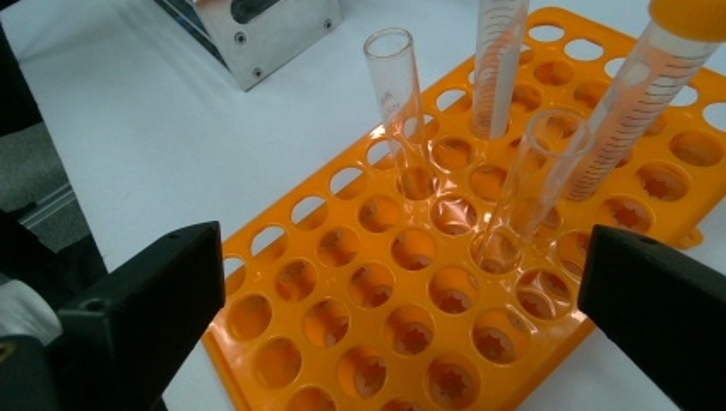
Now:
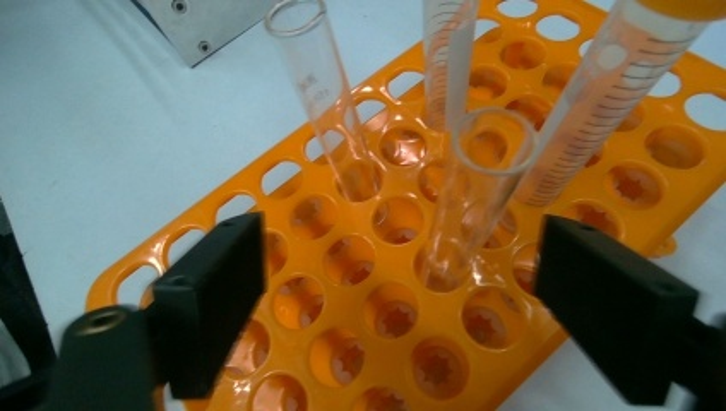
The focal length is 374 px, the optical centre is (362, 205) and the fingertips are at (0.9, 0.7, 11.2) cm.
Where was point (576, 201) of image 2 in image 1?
[609, 196]
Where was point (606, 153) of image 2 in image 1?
[635, 155]
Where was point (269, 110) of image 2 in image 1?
[318, 128]
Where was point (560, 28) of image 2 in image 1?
[586, 50]
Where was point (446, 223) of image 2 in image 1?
[509, 204]
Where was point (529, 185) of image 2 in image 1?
[569, 184]
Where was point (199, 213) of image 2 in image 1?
[276, 212]
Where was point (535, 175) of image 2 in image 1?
[573, 176]
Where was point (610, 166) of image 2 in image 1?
[638, 167]
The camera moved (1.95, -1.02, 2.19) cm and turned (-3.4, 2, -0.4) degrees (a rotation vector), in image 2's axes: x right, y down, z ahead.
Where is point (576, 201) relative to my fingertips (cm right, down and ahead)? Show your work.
Same point in image 1: (609, 196)
Lens distortion: small
Corrected for the turn = (609, 196) rotated by (3.4, -2, 0.4) degrees = (592, 176)
Disparity in y = 176 - 201 = -25 px
Pixels from centre = 176 - 205 = -29 px
Depth = (focal length * move down - pixels from centre * move ahead) / disparity = (374 * (-1.02) - (-29) * 2.19) / (-25) = (-381.48 - (-63.51)) / (-25) = -317.97 / (-25) = 12.7 cm
Right of the camera = (x - centre x) * depth / focal length = (576 - 362) * 12.7 / 374 = 7.3 cm
Down from the camera = (y - centre y) * depth / focal length = (201 - 205) * 12.7 / 374 = -0.1 cm
Offset = (right, down, depth) - fingertips = (7.3, -0.1, 12.7) - (0.9, 0.7, 11.2) = (6.4, -0.8, 1.5) cm
Between the fingers? no
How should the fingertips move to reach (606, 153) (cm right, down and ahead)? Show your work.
Same point in image 1: (635, 155)
Lens distortion: small
Corrected for the turn = (635, 155) rotated by (3.4, -2, 0.4) degrees = (618, 136)
Disparity in y = 136 - 153 = -17 px
Pixels from centre = 136 - 205 = -69 px
Depth = (focal length * move down - pixels from centre * move ahead) / disparity = (374 * (-1.02) - (-69) * 2.19) / (-17) = (-381.48 - (-151.11)) / (-17) = -230.37 / (-17) = 13.6 cm
Right of the camera = (x - centre x) * depth / focal length = (606 - 362) * 13.6 / 374 = 8.9 cm
Down from the camera = (y - centre y) * depth / focal length = (153 - 205) * 13.6 / 374 = -1.9 cm
Offset = (right, down, depth) - fingertips = (8.9, -1.9, 13.6) - (0.9, 0.7, 11.2) = (8.0, -2.6, 2.4) cm
Between the fingers? no
